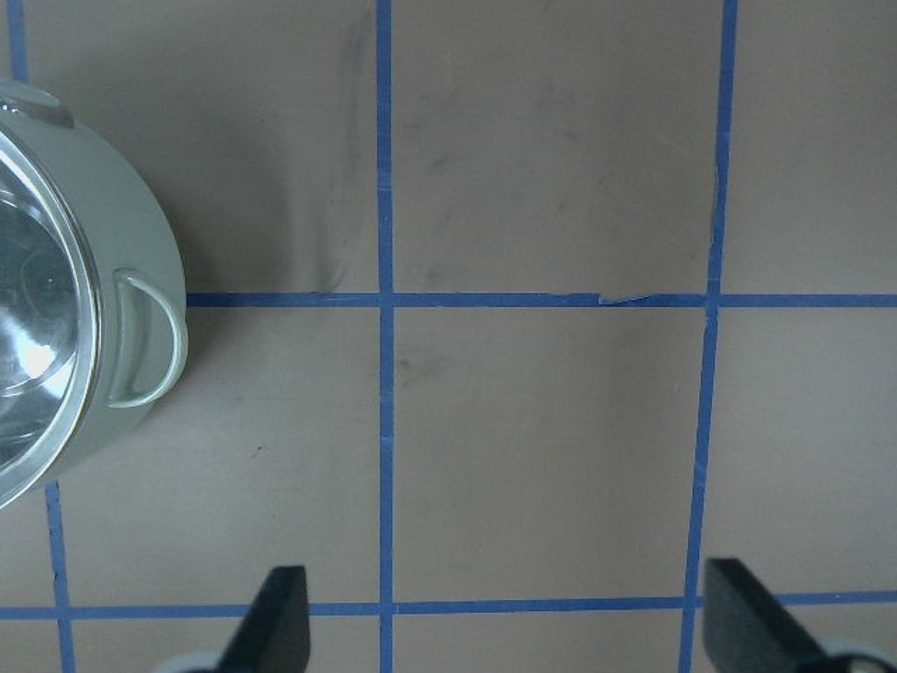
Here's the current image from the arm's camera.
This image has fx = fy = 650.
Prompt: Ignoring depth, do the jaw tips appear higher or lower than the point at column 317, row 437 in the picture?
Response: Lower.

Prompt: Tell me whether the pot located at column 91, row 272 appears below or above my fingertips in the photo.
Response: Above.

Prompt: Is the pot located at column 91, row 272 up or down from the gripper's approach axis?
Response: Up.

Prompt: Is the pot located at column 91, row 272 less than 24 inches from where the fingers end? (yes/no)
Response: Yes.

